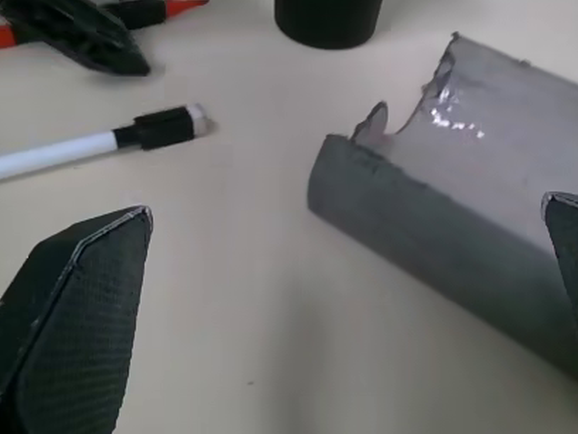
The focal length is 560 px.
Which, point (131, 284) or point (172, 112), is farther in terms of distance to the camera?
point (172, 112)

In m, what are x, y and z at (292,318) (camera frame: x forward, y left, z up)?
(0.198, -0.001, -0.035)

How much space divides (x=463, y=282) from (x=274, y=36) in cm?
18.7

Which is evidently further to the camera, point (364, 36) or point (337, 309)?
point (364, 36)

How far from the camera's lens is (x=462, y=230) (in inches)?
7.53

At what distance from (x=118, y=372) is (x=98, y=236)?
21mm

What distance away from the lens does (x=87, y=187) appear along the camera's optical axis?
0.232 metres

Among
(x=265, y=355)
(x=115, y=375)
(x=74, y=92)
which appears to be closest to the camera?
(x=115, y=375)

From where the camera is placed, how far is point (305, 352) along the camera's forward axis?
0.624 ft

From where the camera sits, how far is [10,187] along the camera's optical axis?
230 millimetres

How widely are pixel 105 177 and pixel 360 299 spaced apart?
0.386 ft

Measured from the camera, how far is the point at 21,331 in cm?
6.2

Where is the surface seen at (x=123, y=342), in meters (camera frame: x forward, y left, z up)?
(0.088, 0.026, -0.019)

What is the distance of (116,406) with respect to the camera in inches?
3.31

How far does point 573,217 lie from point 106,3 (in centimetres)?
28.5

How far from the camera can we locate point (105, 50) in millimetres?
259

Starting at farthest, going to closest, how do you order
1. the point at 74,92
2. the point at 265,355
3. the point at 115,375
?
the point at 74,92
the point at 265,355
the point at 115,375

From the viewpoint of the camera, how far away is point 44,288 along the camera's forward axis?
0.221 ft

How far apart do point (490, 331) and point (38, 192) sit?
0.183 metres

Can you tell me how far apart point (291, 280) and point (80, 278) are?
5.53 inches

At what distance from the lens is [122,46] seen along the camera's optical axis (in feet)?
0.854

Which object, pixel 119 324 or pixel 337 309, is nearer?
pixel 119 324

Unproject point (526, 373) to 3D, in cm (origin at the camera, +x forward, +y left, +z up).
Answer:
(18.6, -7.8, -5.2)
